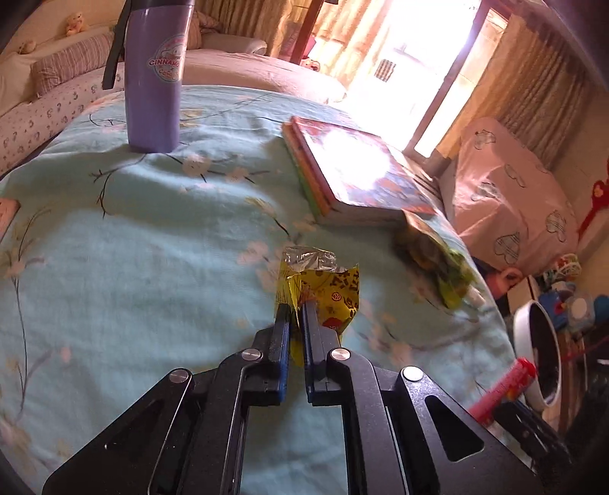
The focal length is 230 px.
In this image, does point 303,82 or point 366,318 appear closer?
point 366,318

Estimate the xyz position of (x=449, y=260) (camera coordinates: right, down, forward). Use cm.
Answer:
(15.7, 1.0, 19.8)

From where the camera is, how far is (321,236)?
0.20 metres

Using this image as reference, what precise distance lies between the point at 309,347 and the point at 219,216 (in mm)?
136

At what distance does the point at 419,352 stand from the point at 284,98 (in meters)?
0.48

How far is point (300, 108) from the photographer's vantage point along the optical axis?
15.45 inches

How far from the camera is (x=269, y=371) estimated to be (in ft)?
0.25

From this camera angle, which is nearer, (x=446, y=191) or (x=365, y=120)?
(x=446, y=191)

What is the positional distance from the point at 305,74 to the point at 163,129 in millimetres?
1496

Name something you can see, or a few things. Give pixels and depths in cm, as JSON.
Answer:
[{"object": "teal tablecloth", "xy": [133, 267], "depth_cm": 13.9}, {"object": "yellow wrapper", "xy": [323, 289], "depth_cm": 12.8}]

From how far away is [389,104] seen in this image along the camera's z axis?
2580 millimetres

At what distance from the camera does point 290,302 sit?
119mm

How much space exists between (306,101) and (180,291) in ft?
1.50

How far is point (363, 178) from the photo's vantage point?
0.24 m

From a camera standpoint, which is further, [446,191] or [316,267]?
[446,191]

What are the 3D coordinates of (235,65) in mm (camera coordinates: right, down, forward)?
(-334, -1068, 1020)

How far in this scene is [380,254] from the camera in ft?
0.70

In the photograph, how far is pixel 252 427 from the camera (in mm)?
105
